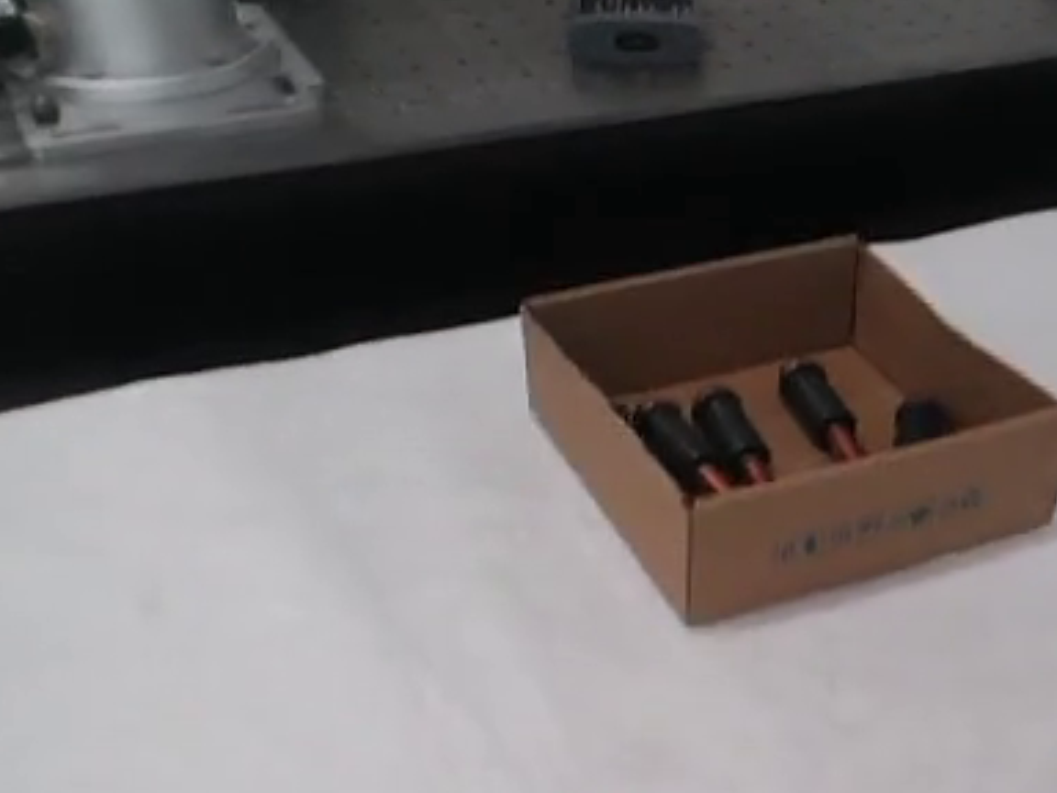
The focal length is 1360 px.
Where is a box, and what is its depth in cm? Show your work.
Position in the image: (865, 530)
Opposite edges: (573, 469), (1026, 378)
Size in pixels = √((1026 - 573)² + (469 - 378)²) = 462 px
Actual size ≈ 16.6 cm
Depth = focal length × actual size / size in pixels = 1360 × 16.6 / 462 = 48.9 cm
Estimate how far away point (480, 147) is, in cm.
60.5
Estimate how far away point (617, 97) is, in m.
0.65
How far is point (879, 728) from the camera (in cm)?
41.2
